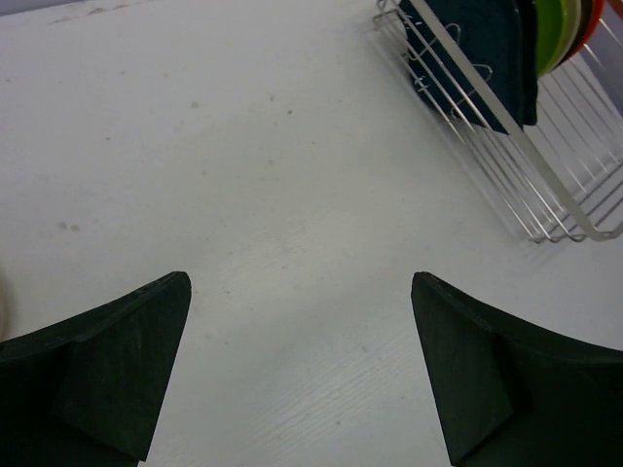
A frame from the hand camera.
Please report the distance between the lens and the spot at pixel x=407, y=289. I need it in cm. No need to be exact. Say it as you would aloud. Forty-three centimetres
Can you tell how far the spot at pixel x=246, y=127 is from the camera in cm? No need to be exact. Say it as you would aloud. Forty-three centimetres
Where along the depth axis is the spot at pixel x=264, y=56, counting from the camera in cm? No need to be exact. Say it as you would aloud. Forty-six centimetres
